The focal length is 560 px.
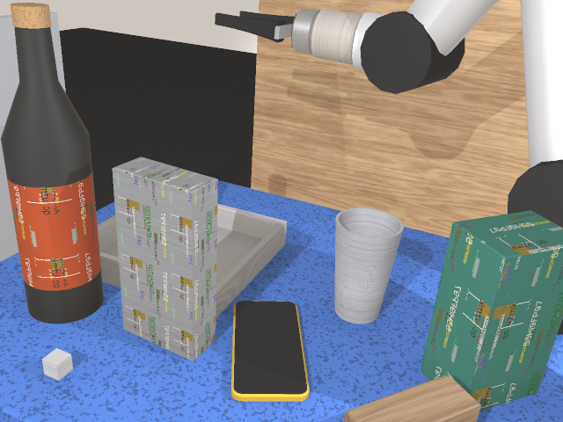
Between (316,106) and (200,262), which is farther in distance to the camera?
(316,106)

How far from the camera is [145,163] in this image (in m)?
0.501

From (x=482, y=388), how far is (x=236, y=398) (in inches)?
8.34

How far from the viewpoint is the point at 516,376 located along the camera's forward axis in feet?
1.610

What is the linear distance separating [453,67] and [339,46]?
151mm

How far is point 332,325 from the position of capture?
59.0 centimetres

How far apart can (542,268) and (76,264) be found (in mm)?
419

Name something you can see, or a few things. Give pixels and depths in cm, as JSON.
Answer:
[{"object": "box", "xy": [167, 254], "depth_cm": 49.0}, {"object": "bottle", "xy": [50, 181], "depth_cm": 49.9}, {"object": "phone", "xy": [267, 352], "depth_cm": 53.2}]

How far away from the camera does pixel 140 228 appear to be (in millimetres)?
496

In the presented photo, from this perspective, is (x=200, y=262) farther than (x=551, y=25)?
No

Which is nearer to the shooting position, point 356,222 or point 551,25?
point 551,25

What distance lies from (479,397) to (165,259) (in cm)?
29.9

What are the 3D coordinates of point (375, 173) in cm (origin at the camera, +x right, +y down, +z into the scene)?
(19.2, -7.7, 114.3)

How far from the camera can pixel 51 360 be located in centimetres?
49.0

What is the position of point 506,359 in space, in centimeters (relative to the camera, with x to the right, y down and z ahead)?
(19.1, 12.6, 47.3)

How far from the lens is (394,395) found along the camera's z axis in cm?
42.3

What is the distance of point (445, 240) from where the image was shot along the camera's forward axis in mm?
783

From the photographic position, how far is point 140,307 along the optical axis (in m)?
0.536
